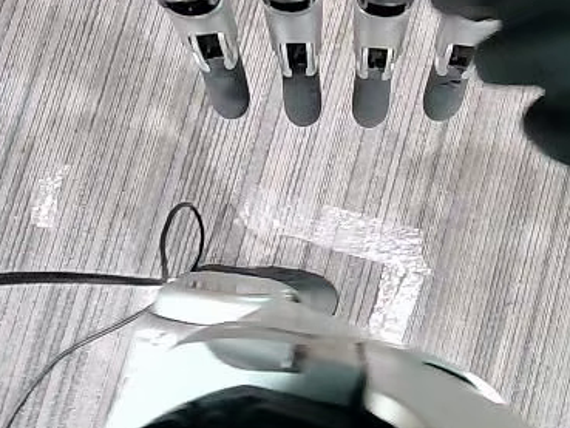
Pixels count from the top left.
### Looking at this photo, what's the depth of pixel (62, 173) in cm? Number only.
62.9

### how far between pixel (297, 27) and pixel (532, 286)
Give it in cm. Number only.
56.0

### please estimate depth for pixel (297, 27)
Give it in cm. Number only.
14.8

